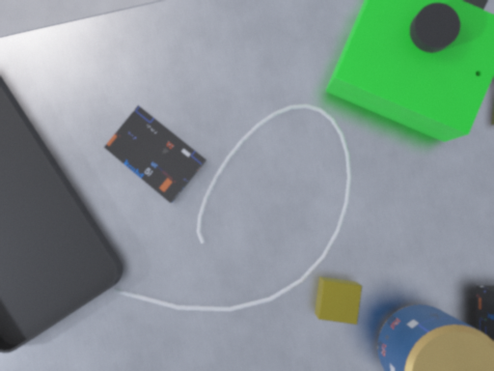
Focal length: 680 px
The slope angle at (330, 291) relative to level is 0 degrees.
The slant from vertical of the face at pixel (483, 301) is 0 degrees.
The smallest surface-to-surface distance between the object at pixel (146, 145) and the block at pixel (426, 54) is 12cm.
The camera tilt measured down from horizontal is 88 degrees.
